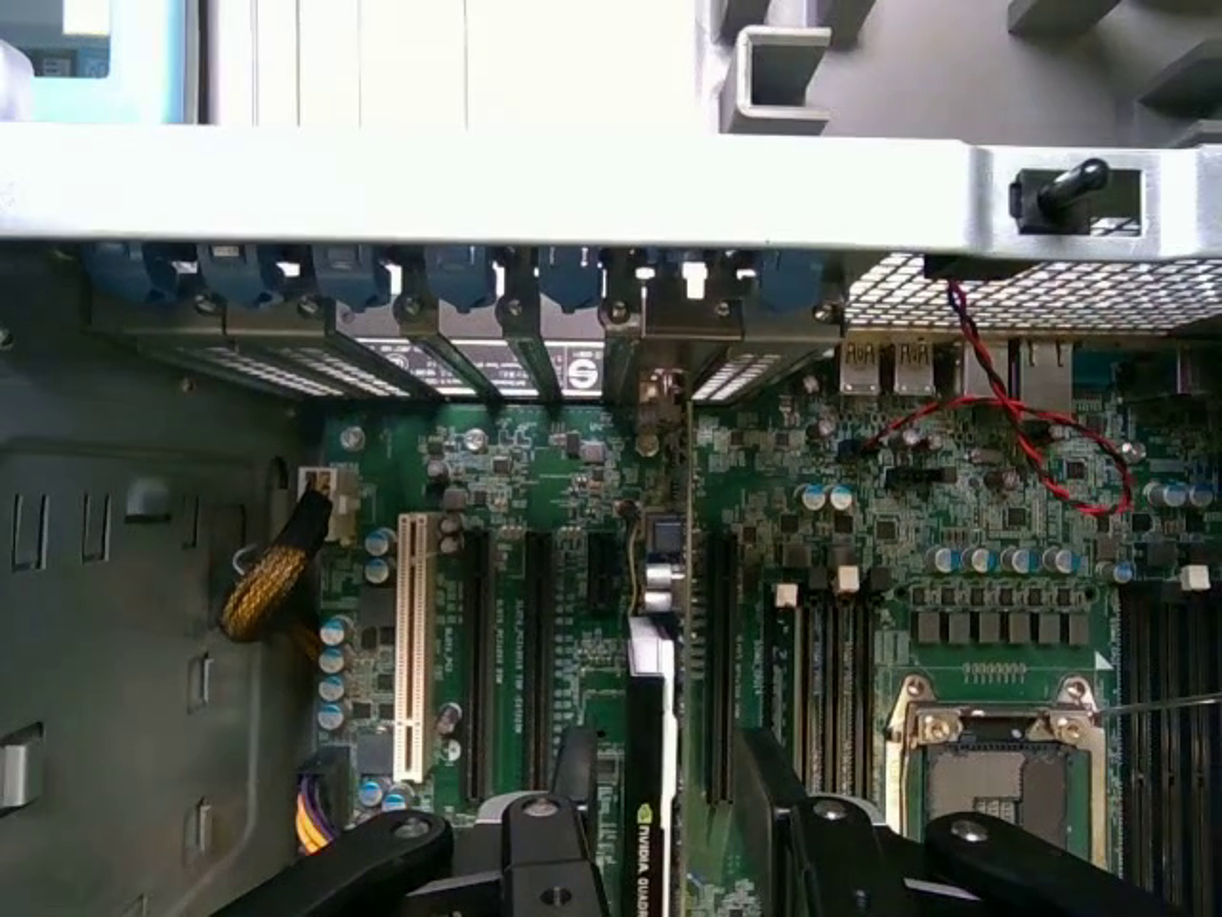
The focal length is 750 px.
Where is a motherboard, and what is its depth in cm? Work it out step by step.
Position in the image: (898, 606)
Edge pixels: (319, 680), (1191, 615)
Apparent size = √((1191 - 319)² + (680 - 615)²) = 874 px
Actual size ≈ 29.7 cm
Depth = focal length × actual size / apparent size = 750 × 29.7 / 874 = 25.5 cm
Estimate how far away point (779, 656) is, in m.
0.255
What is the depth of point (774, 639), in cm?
25.6
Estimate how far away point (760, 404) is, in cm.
26.1
